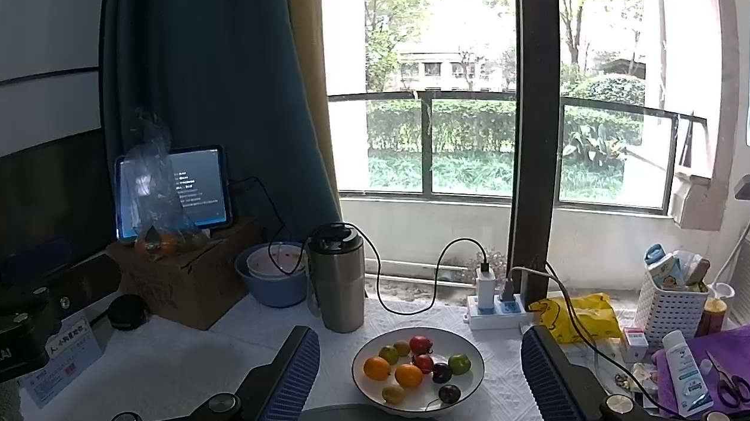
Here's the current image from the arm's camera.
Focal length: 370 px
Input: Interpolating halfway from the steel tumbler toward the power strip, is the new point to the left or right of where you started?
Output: right
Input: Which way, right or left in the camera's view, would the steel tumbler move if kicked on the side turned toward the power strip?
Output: left
